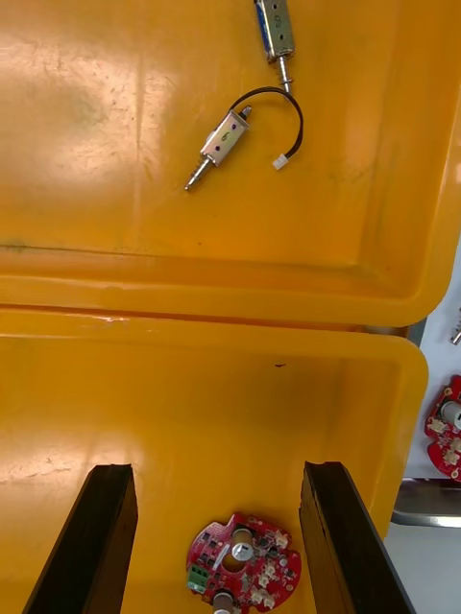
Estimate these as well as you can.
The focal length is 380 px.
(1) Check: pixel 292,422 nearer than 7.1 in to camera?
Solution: no
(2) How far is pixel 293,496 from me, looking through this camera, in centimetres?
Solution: Approximately 29.8 cm.
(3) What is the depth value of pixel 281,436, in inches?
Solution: Somewhere near 11.2 in.
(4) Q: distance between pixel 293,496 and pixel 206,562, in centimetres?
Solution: About 8.7 cm apart.
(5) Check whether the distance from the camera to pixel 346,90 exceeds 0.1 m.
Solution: yes
